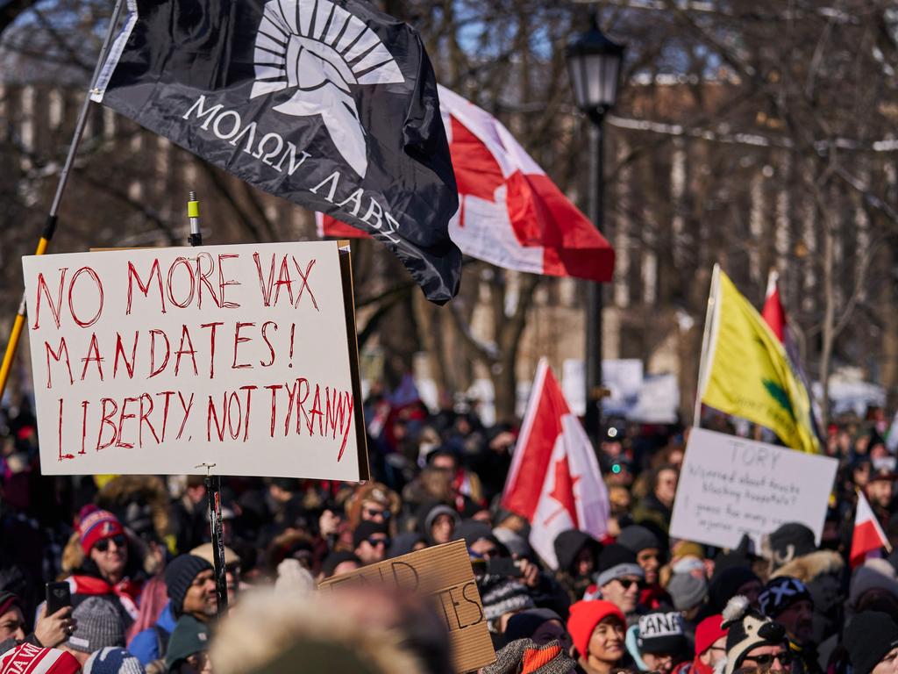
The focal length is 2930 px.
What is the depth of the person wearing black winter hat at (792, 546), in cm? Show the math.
Opposite edges: (769, 552), (813, 532)
Physical size ≈ 26.2 cm
Apparent size = √((813 − 769)² + (552 − 532)²) = 48 px
Depth = focal length × physical size / apparent size = 2930 × 26.2 / 48 = 1599.3 cm
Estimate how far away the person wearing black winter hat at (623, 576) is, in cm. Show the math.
Opposite edges: (626, 548), (626, 617)
Physical size ≈ 32.2 cm
Apparent size = 617 − 548 = 69 px
Depth = focal length × physical size / apparent size = 2930 × 32.2 / 69 = 1367.3 cm
